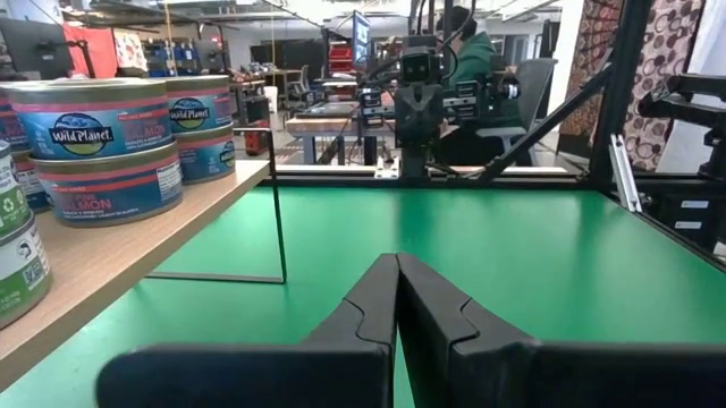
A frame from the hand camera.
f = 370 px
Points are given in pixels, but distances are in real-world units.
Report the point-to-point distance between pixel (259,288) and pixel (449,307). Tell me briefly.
About 38.9 cm apart.
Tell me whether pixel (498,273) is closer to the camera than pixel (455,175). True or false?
true
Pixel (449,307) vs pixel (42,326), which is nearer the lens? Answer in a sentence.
Pixel (449,307) is closer to the camera.
